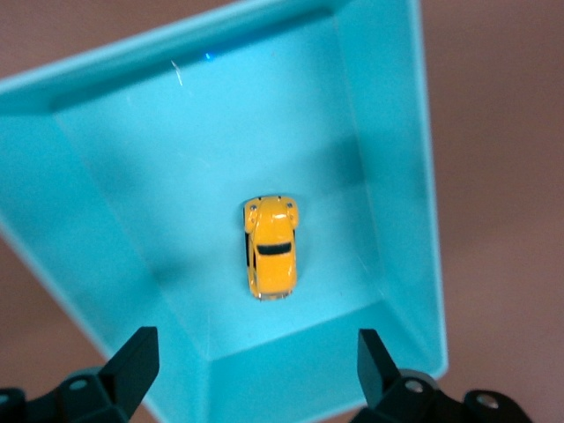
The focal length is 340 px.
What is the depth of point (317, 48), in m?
0.273
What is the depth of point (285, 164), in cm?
31.1
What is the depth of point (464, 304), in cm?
43.4
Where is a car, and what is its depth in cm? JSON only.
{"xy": [270, 216], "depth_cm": 29.8}
